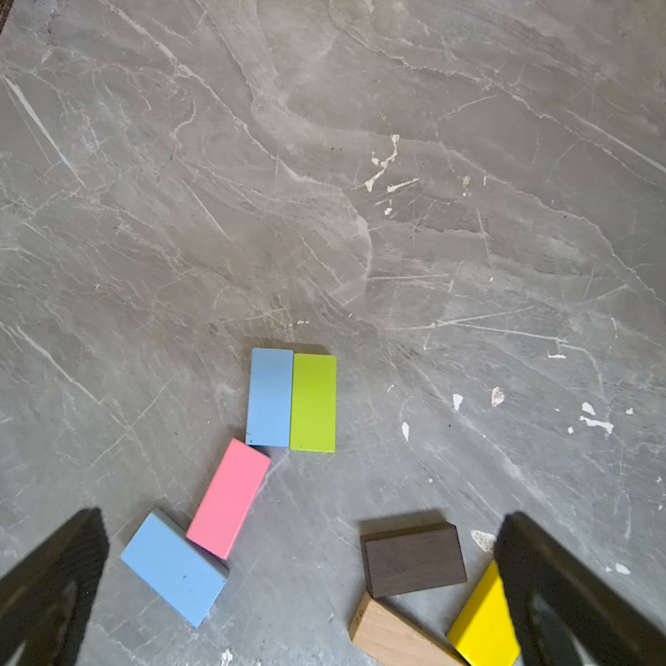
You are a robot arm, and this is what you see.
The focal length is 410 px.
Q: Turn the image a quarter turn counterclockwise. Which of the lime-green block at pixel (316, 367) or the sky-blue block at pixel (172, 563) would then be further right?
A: the sky-blue block
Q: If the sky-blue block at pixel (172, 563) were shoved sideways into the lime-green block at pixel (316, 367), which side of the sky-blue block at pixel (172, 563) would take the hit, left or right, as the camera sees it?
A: right
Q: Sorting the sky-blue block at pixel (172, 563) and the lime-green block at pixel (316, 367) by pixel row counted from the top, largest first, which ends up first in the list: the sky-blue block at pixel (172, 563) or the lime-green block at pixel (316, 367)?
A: the sky-blue block
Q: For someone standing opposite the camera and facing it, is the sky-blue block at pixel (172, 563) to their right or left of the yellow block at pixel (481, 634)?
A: right
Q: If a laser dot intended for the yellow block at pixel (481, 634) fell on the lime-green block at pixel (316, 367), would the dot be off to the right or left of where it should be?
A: left
